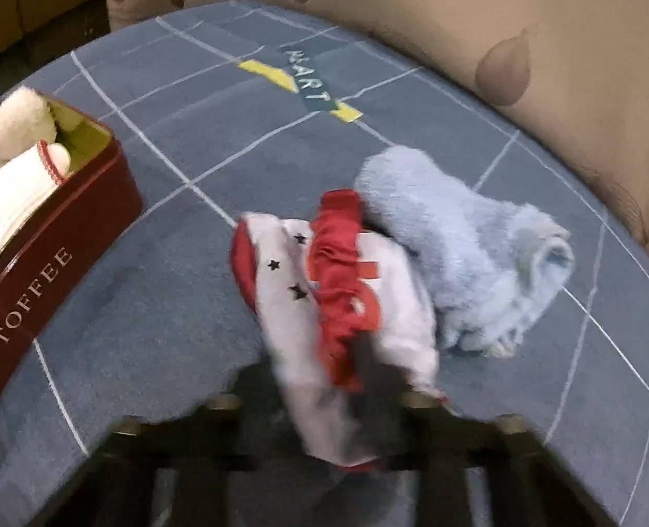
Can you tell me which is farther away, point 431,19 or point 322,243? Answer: point 431,19
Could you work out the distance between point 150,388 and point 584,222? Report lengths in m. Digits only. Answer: 0.335
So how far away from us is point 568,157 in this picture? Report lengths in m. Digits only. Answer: 0.238
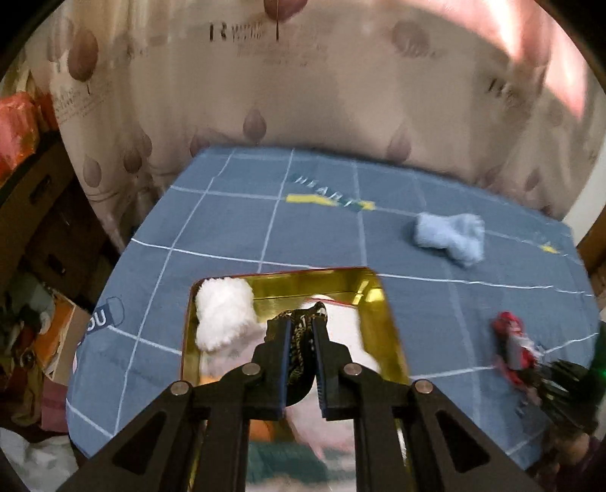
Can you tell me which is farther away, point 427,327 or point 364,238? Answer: point 364,238
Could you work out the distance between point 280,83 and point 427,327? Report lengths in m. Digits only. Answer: 0.434
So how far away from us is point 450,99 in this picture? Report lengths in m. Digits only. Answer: 0.291
